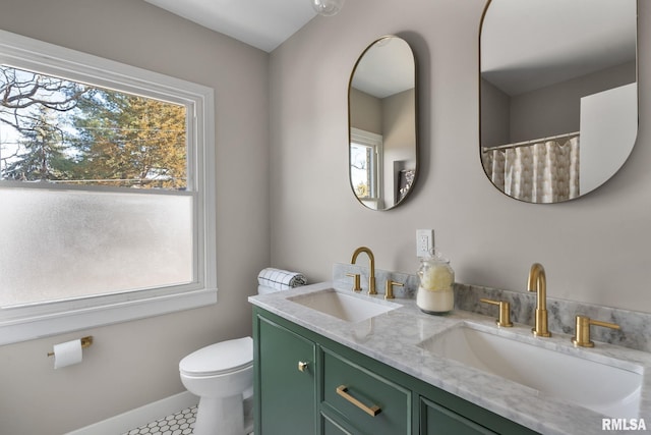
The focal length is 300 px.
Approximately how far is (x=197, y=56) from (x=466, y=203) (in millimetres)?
1903

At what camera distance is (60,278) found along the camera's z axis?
5.26 ft

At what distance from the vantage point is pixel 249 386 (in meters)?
1.66

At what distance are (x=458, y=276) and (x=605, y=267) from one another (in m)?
0.45

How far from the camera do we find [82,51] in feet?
5.31

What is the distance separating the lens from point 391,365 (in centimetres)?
81

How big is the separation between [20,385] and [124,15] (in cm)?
203

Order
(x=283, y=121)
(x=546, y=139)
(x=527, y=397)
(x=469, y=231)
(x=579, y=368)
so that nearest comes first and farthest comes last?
(x=527, y=397) → (x=579, y=368) → (x=546, y=139) → (x=469, y=231) → (x=283, y=121)

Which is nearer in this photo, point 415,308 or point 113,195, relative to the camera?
point 415,308

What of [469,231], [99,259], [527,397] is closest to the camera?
[527,397]

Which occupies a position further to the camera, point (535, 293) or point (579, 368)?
point (535, 293)

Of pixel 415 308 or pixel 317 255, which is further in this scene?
pixel 317 255

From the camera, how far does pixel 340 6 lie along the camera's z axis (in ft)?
3.55

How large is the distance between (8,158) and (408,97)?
1967mm

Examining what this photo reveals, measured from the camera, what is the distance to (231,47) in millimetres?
2139

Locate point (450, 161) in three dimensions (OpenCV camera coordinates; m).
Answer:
(0.52, -0.23, 1.26)

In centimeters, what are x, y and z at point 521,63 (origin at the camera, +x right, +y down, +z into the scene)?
(70, -55, 108)

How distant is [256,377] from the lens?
1.44 m

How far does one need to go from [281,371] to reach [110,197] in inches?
54.9

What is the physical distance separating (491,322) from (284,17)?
6.64ft

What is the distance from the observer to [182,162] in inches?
79.0

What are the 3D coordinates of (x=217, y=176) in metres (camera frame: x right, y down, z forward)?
(-0.74, -0.28, 2.07)

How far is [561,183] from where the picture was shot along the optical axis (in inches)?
38.3
